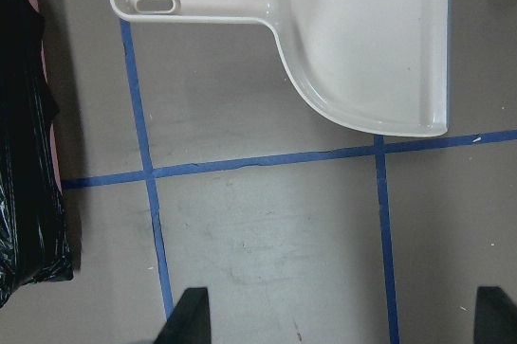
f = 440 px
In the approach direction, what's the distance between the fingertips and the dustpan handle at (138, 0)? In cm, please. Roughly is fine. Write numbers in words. Twenty-two centimetres
